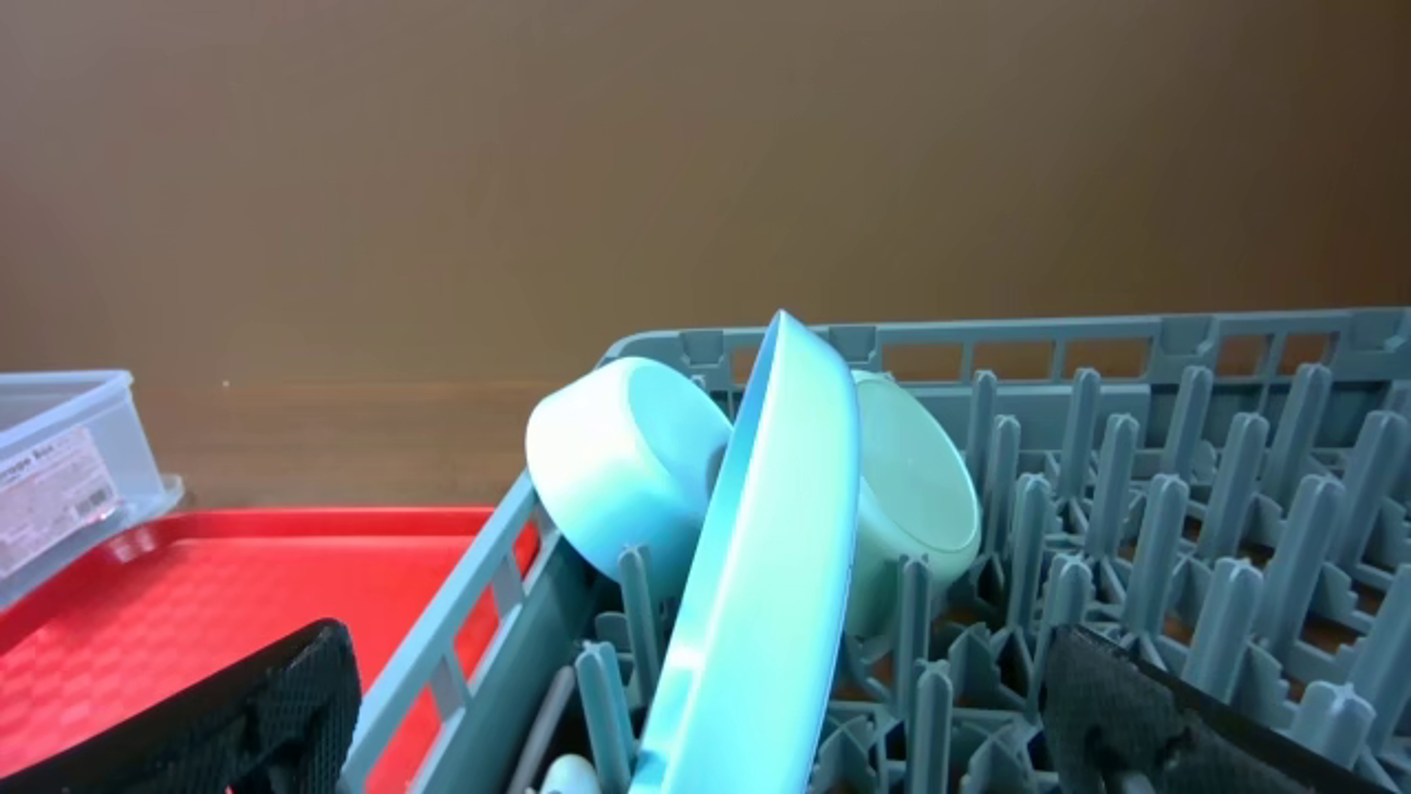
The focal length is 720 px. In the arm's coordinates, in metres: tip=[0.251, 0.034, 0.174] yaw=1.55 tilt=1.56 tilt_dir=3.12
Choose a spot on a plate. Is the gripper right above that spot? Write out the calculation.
Plate: pixel (770, 530)
Spot straight below the gripper: (703, 708)
Gap right in the picture: about 0.012 m
Gap up in the picture: about 0.023 m
Picture right, in the arm's axes = (cos(yaw), sin(yaw)) = (cos(1.55), sin(1.55)) = (0.021, 1.000)
Picture up, in the arm's axes = (-sin(yaw), cos(yaw)) = (-1.000, 0.021)
Move = gap right * picture right + gap up * picture up = 0.012 * (0.021, 1.000) + 0.023 * (-1.000, 0.021) = (-0.023, 0.012) m
New position = tip + move = (0.251, 0.034) + (-0.023, 0.012) = (0.228, 0.046) m
Distance to move = sqrt((-0.023)^2 + 0.012^2) = 0.026 m
Lined up (within 0.02 m)? 0.026 >= 0.02, so no
